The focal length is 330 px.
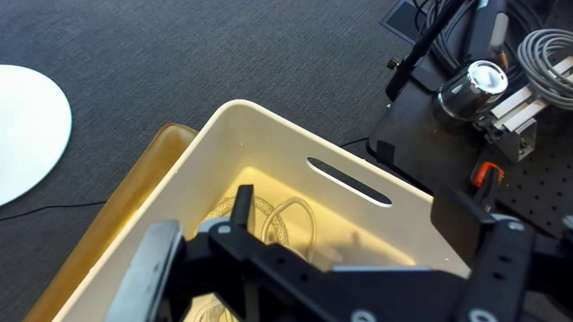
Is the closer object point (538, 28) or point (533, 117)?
point (533, 117)

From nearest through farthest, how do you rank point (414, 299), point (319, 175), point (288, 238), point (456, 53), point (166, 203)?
point (414, 299), point (166, 203), point (319, 175), point (288, 238), point (456, 53)

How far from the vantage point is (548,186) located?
46.3 cm

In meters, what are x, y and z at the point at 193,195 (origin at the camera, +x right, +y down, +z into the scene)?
(-0.104, 0.038, 0.369)

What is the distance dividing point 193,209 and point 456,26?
1.737 feet

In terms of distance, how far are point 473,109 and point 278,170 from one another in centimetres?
29.0

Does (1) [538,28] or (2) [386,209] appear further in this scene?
(1) [538,28]

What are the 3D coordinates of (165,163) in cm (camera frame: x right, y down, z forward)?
(-16.5, 0.2, 45.2)

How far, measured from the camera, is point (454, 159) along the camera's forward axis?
1.565 feet

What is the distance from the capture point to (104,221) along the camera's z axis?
0.431 meters

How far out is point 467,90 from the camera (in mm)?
448

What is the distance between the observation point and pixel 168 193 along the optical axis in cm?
31.9

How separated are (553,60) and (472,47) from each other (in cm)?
11.3

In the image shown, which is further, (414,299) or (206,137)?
(206,137)

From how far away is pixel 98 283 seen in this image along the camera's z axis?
0.281 m

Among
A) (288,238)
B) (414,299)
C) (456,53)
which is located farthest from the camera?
(456,53)

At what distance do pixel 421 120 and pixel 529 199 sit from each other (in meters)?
0.179

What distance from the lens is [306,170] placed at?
1.239ft

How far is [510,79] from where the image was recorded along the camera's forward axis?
0.490 meters

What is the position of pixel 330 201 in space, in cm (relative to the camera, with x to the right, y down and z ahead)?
(5.6, 5.1, 41.5)

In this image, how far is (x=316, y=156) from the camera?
0.340 metres

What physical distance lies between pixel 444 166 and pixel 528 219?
12.5cm

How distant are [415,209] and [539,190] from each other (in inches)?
10.62
